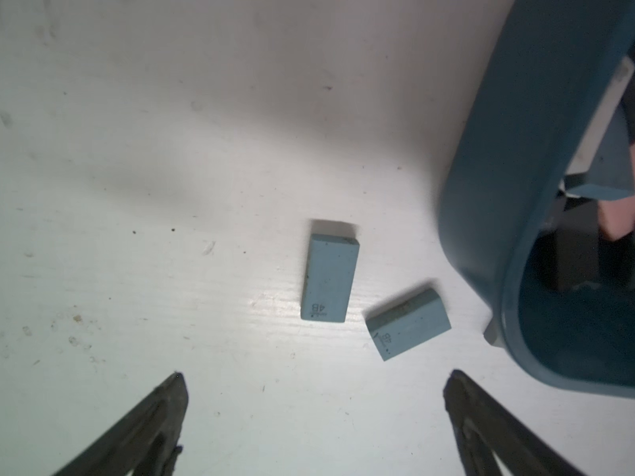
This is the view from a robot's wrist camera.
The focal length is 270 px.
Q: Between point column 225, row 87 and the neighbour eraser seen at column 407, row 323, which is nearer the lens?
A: point column 225, row 87
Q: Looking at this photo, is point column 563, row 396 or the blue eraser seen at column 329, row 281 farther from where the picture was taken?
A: point column 563, row 396
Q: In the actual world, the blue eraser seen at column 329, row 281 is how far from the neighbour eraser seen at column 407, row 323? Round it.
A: 5 centimetres
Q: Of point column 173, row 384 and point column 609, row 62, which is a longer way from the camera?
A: point column 173, row 384
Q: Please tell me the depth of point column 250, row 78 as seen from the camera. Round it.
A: 11 centimetres
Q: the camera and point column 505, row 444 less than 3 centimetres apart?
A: no
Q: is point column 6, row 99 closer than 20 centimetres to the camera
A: yes
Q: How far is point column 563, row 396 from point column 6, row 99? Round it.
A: 36 centimetres
